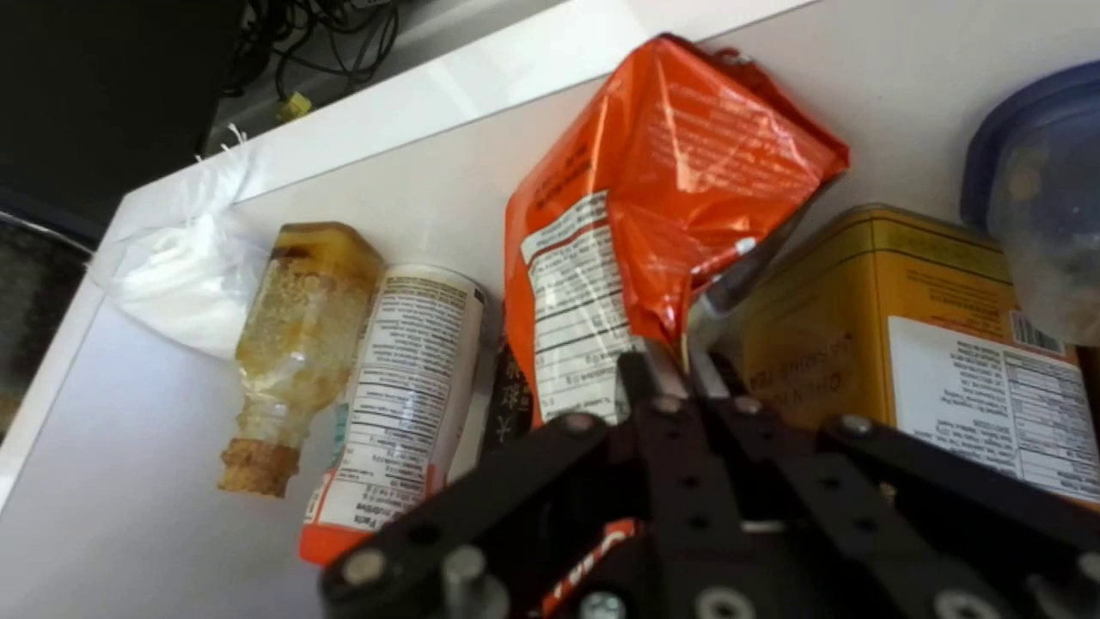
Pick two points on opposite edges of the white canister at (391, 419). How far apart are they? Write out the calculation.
Physical size ≈ 5.1 cm
Edge pixels: (348, 405), (459, 442)
Apparent size = sqrt((459 - 348)^2 + (442 - 405)^2) = 117 px
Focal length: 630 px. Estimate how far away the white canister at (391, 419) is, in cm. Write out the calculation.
Distance = focal length * physical size / apparent size = 630 * 5.1 / 117 = 27.5 cm
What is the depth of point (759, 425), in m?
0.123
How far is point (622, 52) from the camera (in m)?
0.177
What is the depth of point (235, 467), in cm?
24.8
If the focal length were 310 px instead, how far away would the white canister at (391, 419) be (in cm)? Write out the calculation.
Distance = focal length * physical size / apparent size = 310 * 5.1 / 117 = 13.5 cm
